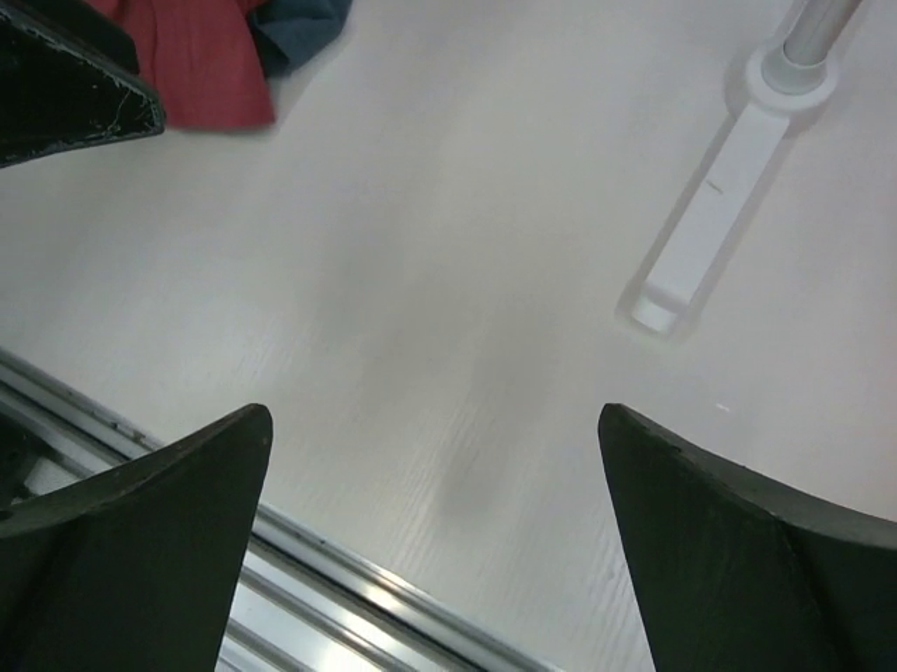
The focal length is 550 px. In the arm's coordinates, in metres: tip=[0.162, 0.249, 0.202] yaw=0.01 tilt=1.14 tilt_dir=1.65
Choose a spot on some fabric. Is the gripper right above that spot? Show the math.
Fabric: pixel (290, 28)
Where the gripper would land: (483, 455)
Offset right in the image ≈ -0.133 m
Offset up in the image ≈ 0.298 m
Image right, in the arm's axes = (cos(yaw), sin(yaw)) = (cos(0.01), sin(0.01)) = (1.000, 0.010)
Image up, in the arm's axes = (-sin(yaw), cos(yaw)) = (-0.010, 1.000)
Move = offset right × image right + offset up × image up = -0.133 × (1.000, 0.010) + 0.298 × (-0.010, 1.000) = (-0.136, 0.297) m
Goal = tip + move = (0.162, 0.249) + (-0.136, 0.297) = (0.026, 0.546) m
Length of the move = √((-0.136)² + 0.297²) = 0.327 m
Lined up (within 0.02 m)? 0.327 ≥ 0.02, so no
